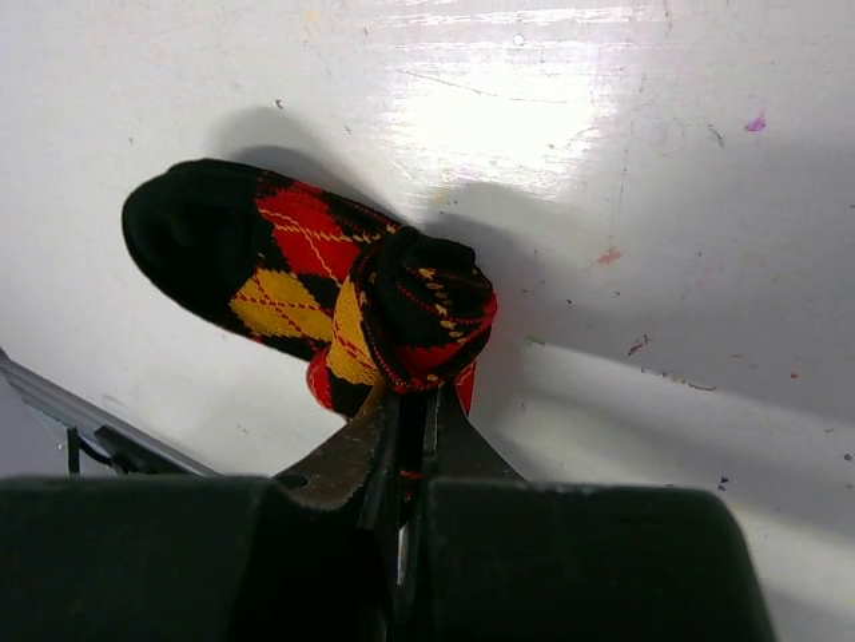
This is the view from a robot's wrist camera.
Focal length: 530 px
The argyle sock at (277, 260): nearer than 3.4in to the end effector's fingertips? yep
